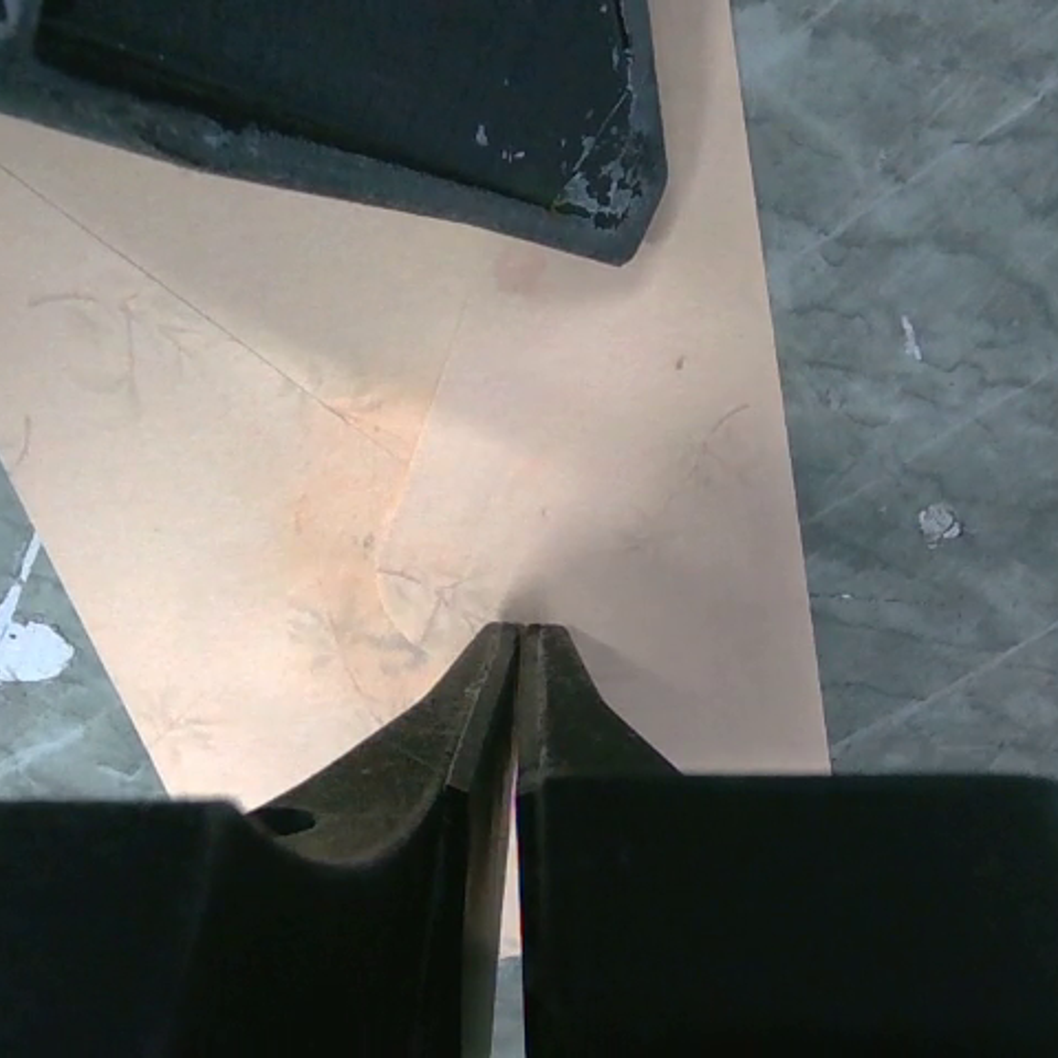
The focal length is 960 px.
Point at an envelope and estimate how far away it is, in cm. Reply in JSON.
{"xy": [375, 428], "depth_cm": 13.7}
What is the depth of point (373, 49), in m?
0.079
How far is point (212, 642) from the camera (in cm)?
15.4
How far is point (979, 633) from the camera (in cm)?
15.3
